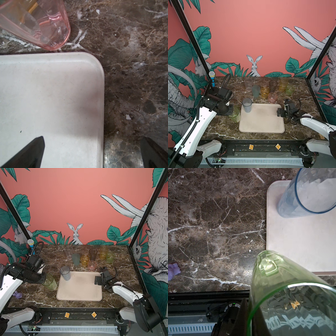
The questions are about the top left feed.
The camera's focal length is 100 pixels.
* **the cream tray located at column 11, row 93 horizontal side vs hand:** left
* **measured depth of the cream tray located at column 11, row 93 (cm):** 17
